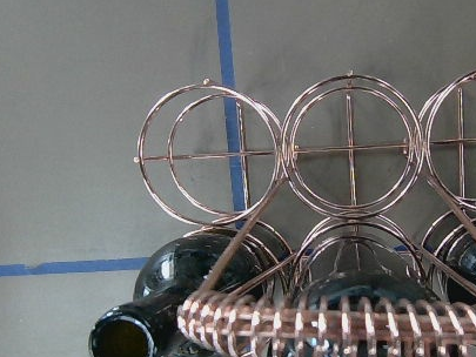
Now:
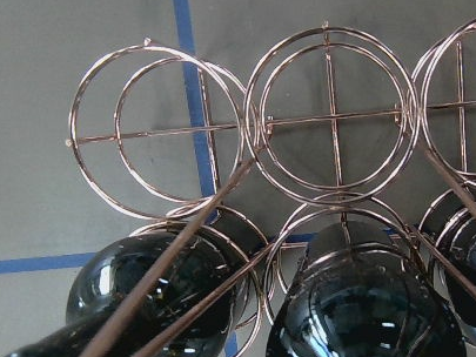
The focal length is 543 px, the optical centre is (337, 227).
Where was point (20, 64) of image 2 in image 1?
[86, 93]
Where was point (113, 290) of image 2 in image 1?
[173, 275]
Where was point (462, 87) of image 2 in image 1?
[462, 126]
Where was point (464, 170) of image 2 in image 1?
[462, 196]
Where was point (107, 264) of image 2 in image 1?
[167, 258]
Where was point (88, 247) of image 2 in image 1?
[132, 253]
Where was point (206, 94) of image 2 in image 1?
[242, 125]
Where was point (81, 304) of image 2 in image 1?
[146, 288]
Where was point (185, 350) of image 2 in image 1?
hidden
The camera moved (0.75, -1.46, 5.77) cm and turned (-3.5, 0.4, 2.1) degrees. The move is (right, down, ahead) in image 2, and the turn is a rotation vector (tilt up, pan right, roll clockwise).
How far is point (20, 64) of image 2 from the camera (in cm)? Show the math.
Same point in image 1: (86, 93)
Lens distortion: small
Without the rotation = (86, 93) rotated by (3.5, -0.4, -2.1) degrees = (72, 66)
Parallax in x = 72 - 20 = 52 px
Pixels from centre = 72 - 337 = -265 px
Depth = (focal length * move right - pixels from centre * move ahead) / parallax = (543 * 0.75 - (-265) * 5.77) / 52 = (407.25 - (-1529.05)) / 52 = 1936.3 / 52 = 37.2 cm
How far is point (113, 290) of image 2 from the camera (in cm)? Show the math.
Same point in image 1: (173, 275)
Lens distortion: small
Without the rotation = (173, 275) rotated by (3.5, -0.4, -2.1) degrees = (171, 248)
Parallax in x = 171 - 113 = 58 px
Pixels from centre = 171 - 337 = -166 px
Depth = (focal length * move right - pixels from centre * move ahead) / parallax = (543 * 0.75 - (-166) * 5.77) / 58 = (407.25 - (-957.82)) / 58 = 1365.07 / 58 = 23.5 cm
